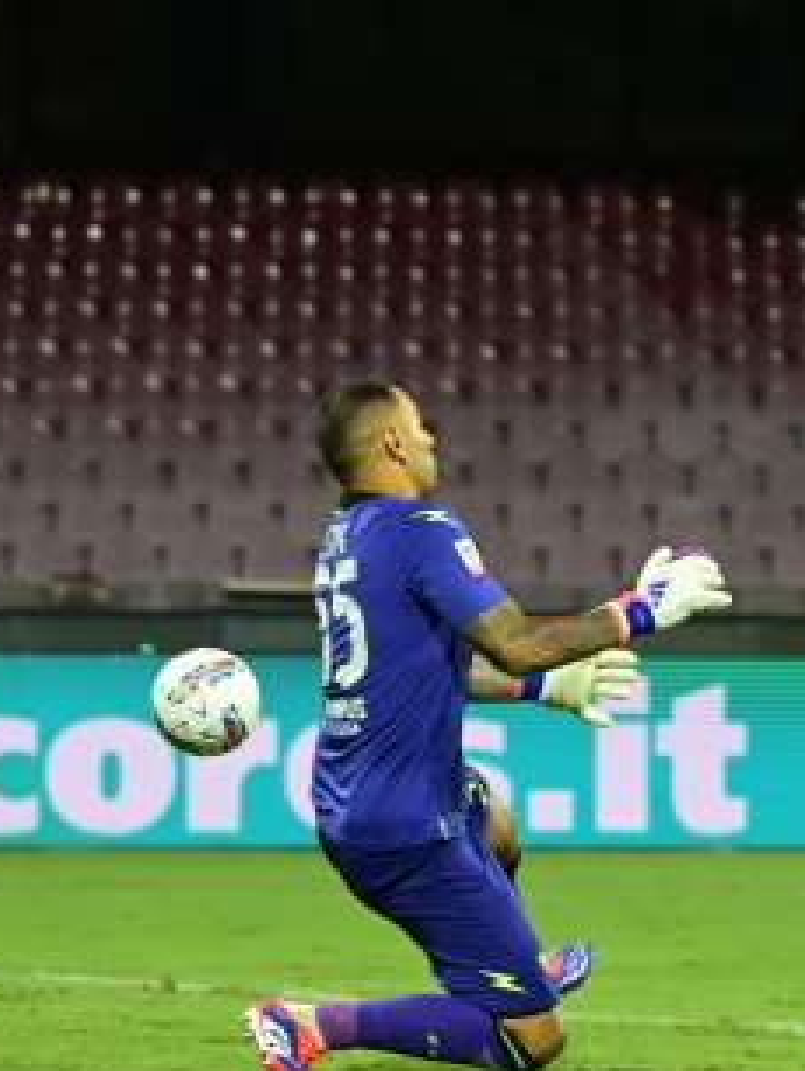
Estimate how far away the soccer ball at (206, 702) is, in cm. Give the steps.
Edges: (151, 701), (261, 701)
True size ≈ 28.2 cm
Size in the image = 261 - 151 = 110 px
Focal length ≈ 7740 px
Depth = focal length · true size / size in the image = 7740 · 28.2 / 110 = 1984.3 cm
